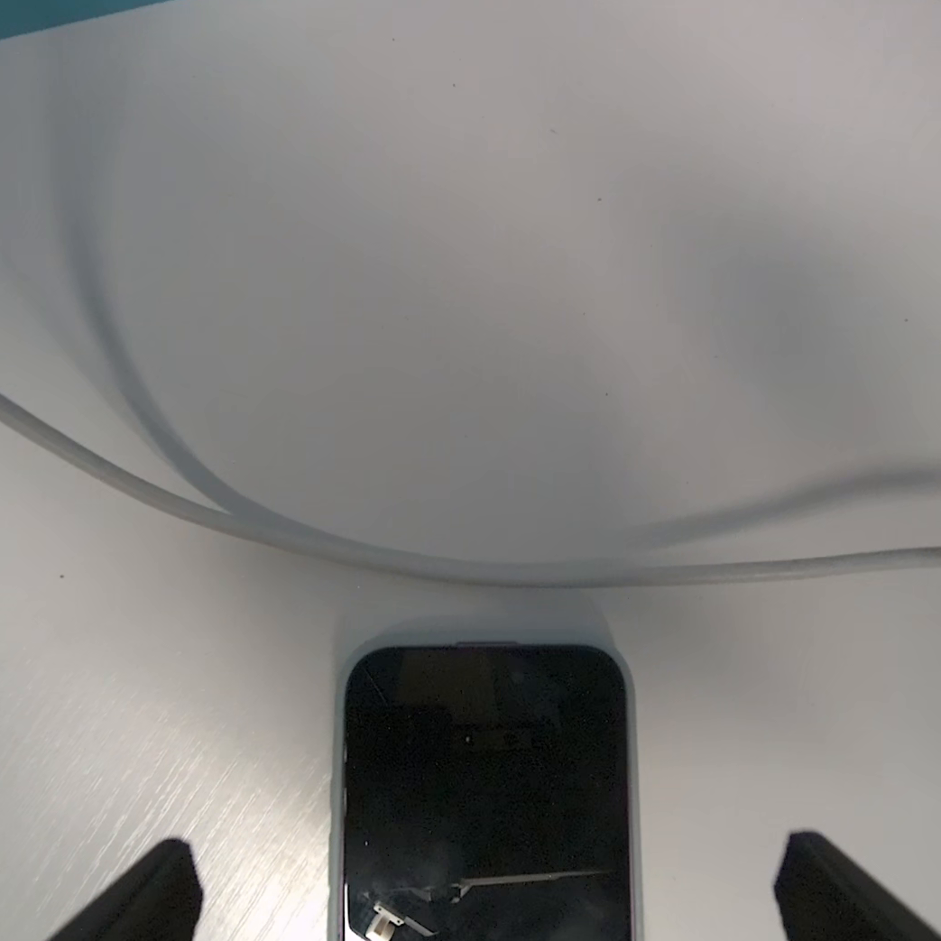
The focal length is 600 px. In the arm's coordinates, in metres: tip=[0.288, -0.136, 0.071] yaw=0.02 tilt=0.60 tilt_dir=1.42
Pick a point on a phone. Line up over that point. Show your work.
Phone: pixel (486, 798)
Going straight down, the gripper lands at: (464, 747)
Gap right in the picture ≈ 0.005 m
Gap up in the picture ≈ -0.012 m
Picture right, in the arm's axes = (cos(yaw), sin(yaw)) = (cos(0.02), sin(0.02)) = (1.000, 0.020)
Picture up, in the arm's axes = (-sin(yaw), cos(yaw)) = (-0.020, 1.000)
Move = gap right · picture right + gap up · picture up = 0.005 · (1.000, 0.020) + (-0.012) · (-0.020, 1.000) = (0.005, -0.012) m
Target = tip + move = (0.288, -0.136) + (0.005, -0.012) = (0.293, -0.148) m
Length of the move = √(0.005² + (-0.012)²) = 0.013 m
Lined up before moving (within 0.02 m)? 0.013 < 0.02, so yes
